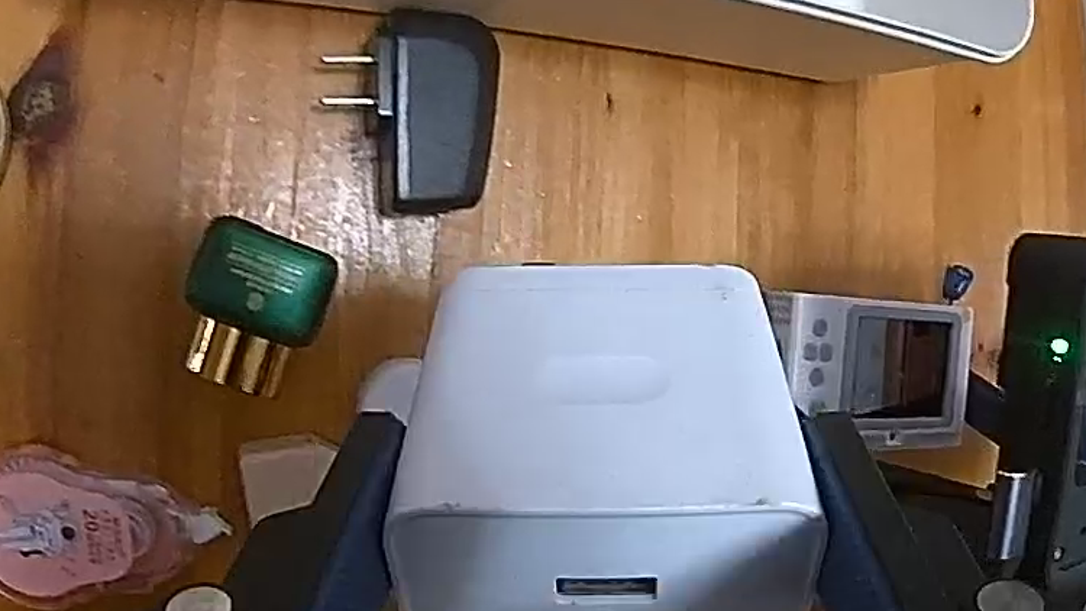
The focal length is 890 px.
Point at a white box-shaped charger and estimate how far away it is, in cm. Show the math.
Location: (601, 456)
Opposite edges: (398, 464), (811, 464)
Apparent size = 811 - 398 = 413 px
Actual size ≈ 4.9 cm
Depth = focal length · actual size / apparent size = 890 · 4.9 / 413 = 10.6 cm
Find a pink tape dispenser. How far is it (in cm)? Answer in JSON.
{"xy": [58, 529], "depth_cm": 20.0}
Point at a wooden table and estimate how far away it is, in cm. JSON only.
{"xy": [666, 167], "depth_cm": 29.8}
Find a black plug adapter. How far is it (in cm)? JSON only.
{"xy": [432, 109], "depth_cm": 24.5}
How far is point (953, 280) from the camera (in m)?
0.342
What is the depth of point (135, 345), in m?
0.228
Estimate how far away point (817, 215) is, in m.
0.322
